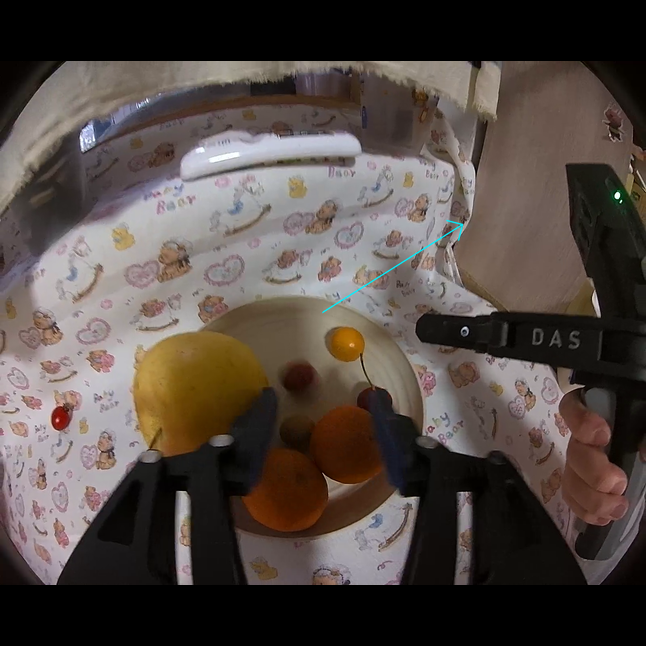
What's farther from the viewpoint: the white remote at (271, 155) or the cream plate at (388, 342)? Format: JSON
{"answer": "cream plate"}
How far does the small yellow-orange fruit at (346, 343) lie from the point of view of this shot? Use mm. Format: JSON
{"answer_mm": 195}
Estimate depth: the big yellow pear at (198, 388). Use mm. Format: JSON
{"answer_mm": 99}
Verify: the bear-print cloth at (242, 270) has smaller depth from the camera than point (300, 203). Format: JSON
{"answer": false}
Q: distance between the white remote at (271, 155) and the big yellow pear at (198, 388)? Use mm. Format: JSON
{"answer_mm": 155}
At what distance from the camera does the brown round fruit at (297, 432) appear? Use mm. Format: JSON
{"answer_mm": 165}
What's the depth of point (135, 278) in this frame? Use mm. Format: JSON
{"answer_mm": 143}
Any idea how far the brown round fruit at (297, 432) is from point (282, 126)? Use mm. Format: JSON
{"answer_mm": 315}
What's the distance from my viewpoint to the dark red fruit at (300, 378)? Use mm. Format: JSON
{"answer_mm": 187}
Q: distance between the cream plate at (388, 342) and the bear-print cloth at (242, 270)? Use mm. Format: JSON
{"answer_mm": 139}
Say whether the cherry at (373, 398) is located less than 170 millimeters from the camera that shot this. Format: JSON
{"answer": true}
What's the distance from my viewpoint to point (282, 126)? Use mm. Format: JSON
{"answer_mm": 212}
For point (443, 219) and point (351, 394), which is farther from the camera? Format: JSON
{"answer": "point (443, 219)"}
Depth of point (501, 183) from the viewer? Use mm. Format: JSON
{"answer_mm": 214}
